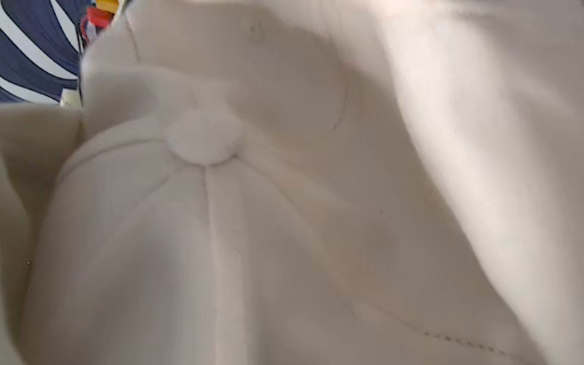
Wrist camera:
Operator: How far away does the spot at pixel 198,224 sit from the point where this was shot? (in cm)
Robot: 13.4cm
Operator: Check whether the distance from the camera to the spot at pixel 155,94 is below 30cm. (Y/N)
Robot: Y
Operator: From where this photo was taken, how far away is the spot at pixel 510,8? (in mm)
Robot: 111mm
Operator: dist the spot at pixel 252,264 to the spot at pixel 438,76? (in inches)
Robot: 2.4in
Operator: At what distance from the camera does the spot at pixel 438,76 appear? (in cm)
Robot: 11.4cm
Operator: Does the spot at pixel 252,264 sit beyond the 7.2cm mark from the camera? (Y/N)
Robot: Y
